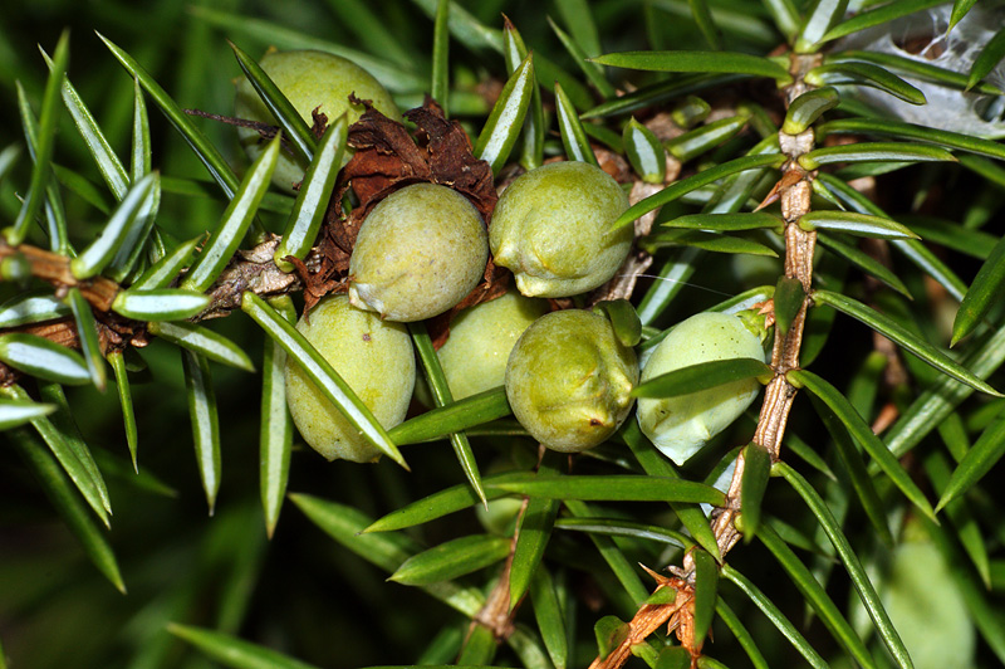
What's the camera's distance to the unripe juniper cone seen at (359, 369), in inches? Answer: approx. 2.1 in
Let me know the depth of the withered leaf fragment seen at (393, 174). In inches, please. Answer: approx. 2.2 in
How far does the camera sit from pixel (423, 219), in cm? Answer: approx. 5.1 cm
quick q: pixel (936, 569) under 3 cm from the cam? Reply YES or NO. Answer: NO
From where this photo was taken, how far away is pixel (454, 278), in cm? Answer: approx. 5.2 cm
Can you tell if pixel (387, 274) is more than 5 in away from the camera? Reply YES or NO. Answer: NO
